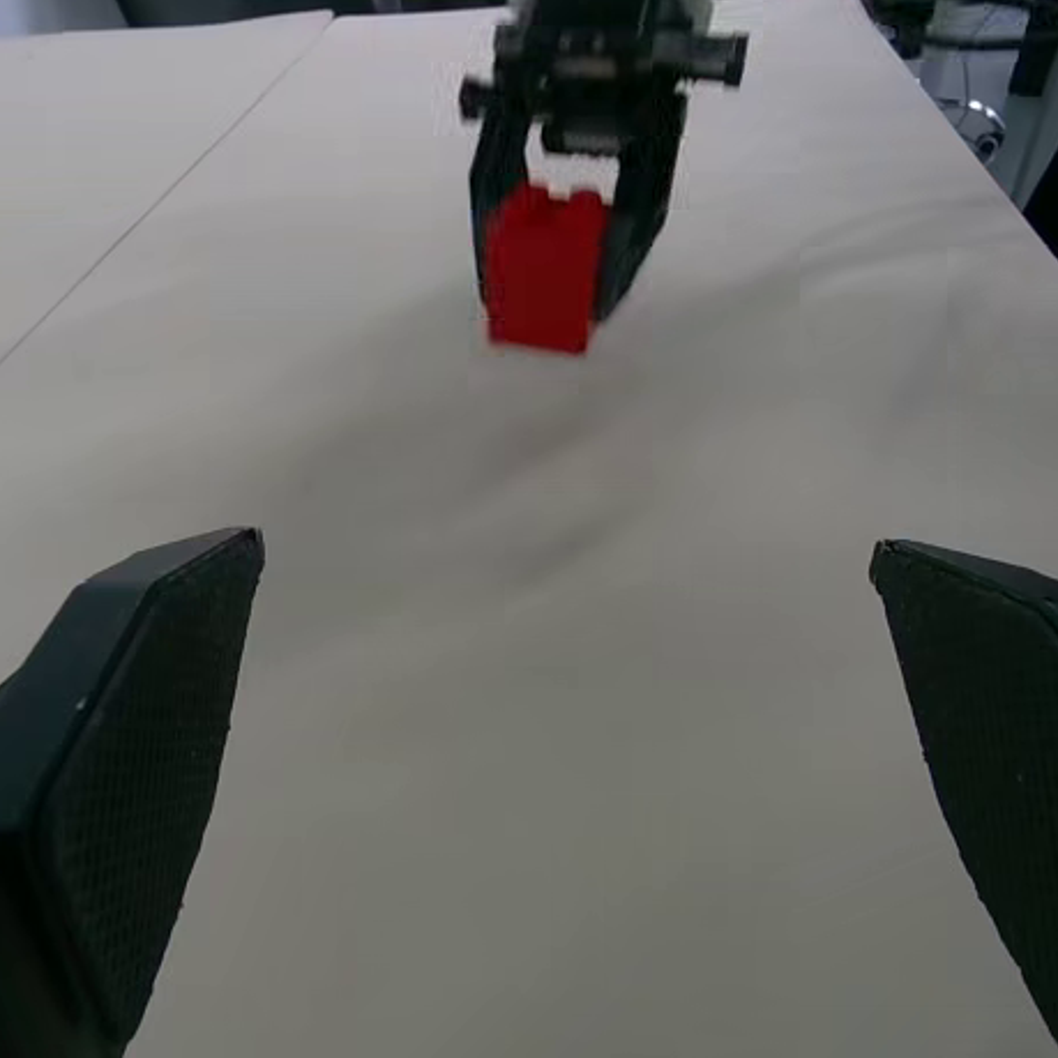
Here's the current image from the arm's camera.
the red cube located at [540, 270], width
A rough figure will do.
~3 cm

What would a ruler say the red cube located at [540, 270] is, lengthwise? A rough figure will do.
~5 cm

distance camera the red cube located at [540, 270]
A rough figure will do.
~26 cm

